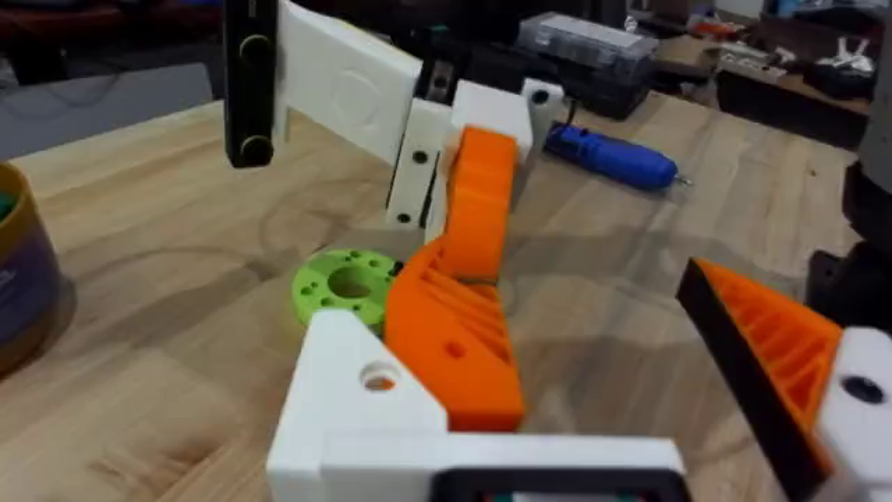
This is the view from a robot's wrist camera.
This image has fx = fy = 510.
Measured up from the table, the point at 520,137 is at 204 millimetres.
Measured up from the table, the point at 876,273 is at 73 millimetres.
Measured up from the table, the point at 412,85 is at 192 millimetres.
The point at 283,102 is 154 millimetres above the table.
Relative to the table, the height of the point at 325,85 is 175 millimetres.
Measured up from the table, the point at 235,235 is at 0 millimetres.
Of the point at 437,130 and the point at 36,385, the point at 36,385 is lower.
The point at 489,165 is 201 millimetres above the table.
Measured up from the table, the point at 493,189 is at 196 millimetres.
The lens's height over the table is 282 millimetres.
